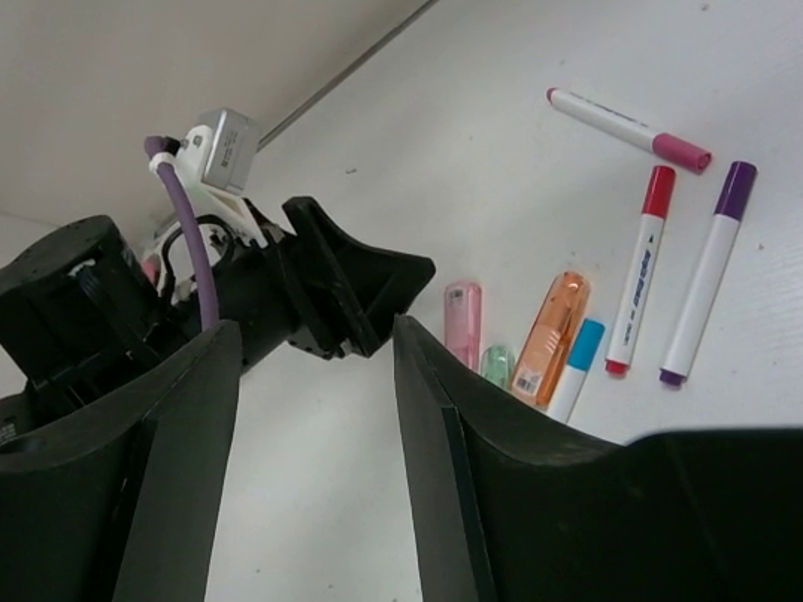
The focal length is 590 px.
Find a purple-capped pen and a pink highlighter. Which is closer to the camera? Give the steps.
Purple-capped pen: pixel (730, 208), depth ~ 30.6 cm
Pink highlighter: pixel (461, 298), depth ~ 42.8 cm
Compare the depths: 30.6 < 42.8
Answer: purple-capped pen
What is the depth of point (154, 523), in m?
0.08
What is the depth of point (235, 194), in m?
0.31
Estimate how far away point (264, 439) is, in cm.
57.8
